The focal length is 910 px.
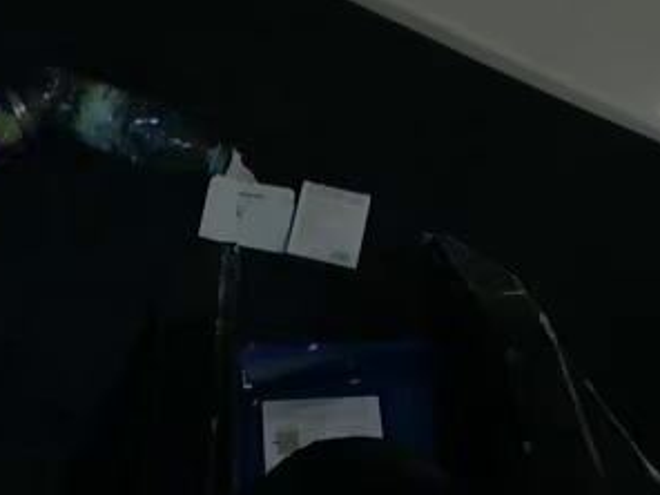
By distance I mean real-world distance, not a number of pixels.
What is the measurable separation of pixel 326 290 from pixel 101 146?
0.245m

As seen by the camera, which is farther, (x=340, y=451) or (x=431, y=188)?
(x=431, y=188)

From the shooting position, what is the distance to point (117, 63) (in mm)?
874

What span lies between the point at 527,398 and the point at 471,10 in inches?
34.43

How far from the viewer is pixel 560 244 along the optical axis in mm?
843

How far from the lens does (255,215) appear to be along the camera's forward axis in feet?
2.704

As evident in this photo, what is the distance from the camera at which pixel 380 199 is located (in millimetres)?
845

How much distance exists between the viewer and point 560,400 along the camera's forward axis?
9.3cm

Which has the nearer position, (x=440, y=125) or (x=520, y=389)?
(x=520, y=389)

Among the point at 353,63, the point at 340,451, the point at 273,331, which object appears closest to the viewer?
the point at 340,451

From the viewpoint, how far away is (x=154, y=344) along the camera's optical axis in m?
0.092

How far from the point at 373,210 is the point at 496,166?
12.5cm

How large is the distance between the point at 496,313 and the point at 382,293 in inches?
28.53

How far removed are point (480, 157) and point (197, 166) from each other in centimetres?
26.4

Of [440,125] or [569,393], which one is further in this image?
[440,125]

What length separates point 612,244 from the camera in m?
0.846

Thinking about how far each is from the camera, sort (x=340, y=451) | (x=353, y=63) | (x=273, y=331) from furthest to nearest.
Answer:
(x=353, y=63) > (x=273, y=331) > (x=340, y=451)

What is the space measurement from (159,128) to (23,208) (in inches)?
5.76

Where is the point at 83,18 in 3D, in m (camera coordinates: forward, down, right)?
(0.888, -0.229, -0.250)

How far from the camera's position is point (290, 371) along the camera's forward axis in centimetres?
77.3

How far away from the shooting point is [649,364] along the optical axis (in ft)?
2.673

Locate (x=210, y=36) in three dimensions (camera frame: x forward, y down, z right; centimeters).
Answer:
(88.9, -20.9, -12.0)

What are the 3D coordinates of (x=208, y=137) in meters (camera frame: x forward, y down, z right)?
(0.841, -0.102, -0.115)
